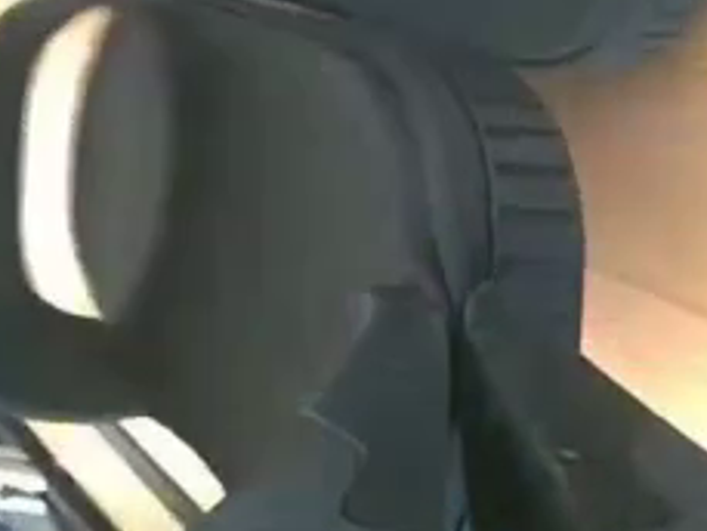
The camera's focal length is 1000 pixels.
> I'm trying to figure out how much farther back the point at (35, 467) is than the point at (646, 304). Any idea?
26.2 cm.
